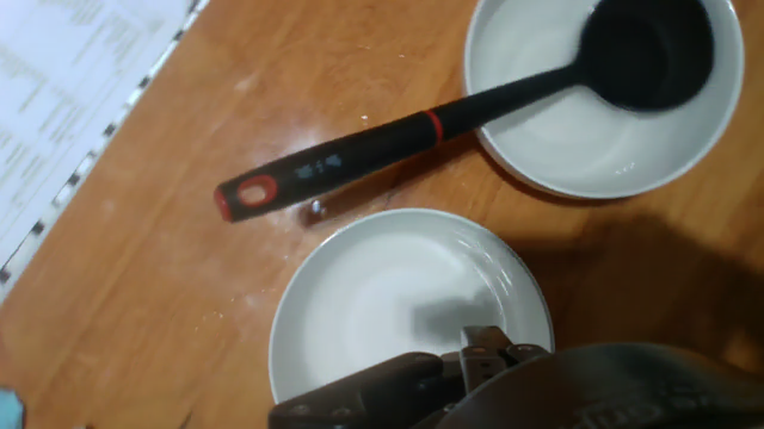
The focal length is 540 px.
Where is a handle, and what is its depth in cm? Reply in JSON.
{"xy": [312, 172], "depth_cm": 27.9}
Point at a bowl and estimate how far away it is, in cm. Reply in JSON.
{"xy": [587, 149], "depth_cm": 41.1}
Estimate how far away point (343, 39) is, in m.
0.426
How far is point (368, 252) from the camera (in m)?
0.401
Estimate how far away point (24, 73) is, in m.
0.420
